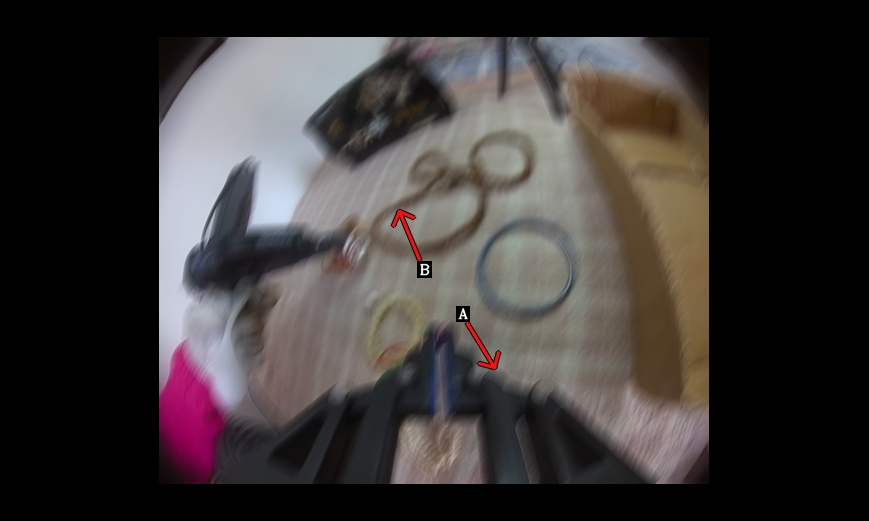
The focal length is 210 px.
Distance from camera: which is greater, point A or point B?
Point B
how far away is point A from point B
Approximately 18.2 centimeters
